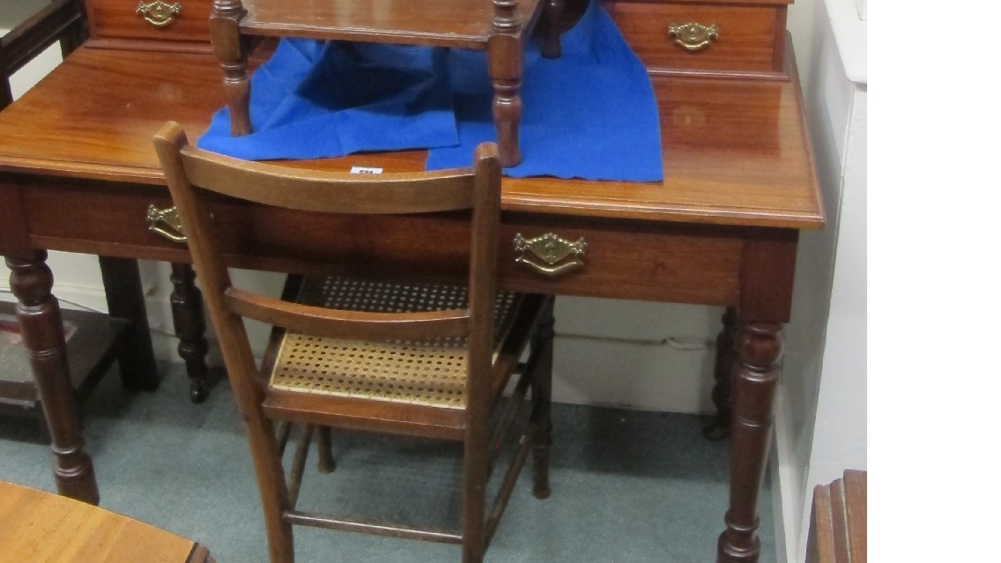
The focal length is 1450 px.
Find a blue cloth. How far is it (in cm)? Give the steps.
Position in the image: (456, 107)
Endpoints: (218, 111), (658, 107)
Apparent size = √((658 - 218)² + (111 - 107)²) = 440 px
True size ≈ 56.1 cm
Distance from the camera = focal length · true size / apparent size = 1450 · 56.1 / 440 = 184.9 cm
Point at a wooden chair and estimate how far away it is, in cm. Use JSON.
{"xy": [370, 356], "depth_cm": 187.5}
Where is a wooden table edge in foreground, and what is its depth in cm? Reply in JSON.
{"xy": [606, 225], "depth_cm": 168.1}
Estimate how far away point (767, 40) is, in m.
1.908
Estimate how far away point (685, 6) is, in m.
1.911
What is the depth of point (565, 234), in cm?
169.7
